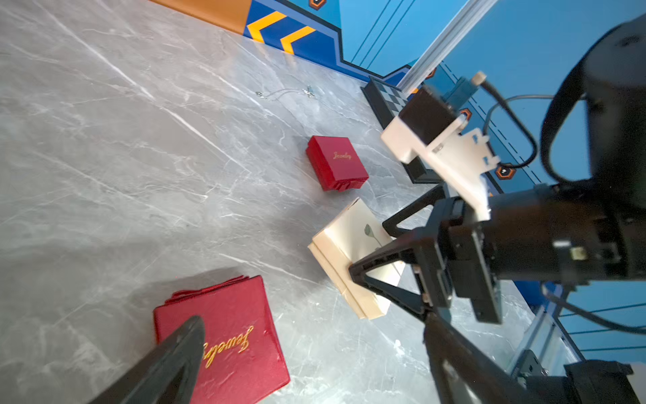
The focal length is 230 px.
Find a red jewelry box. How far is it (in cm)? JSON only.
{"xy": [339, 170], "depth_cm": 36.0}
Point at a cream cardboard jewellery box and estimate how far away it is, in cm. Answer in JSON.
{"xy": [353, 234], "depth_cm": 22.6}
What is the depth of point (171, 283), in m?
0.208
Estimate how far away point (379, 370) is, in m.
0.271
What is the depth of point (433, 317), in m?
0.094
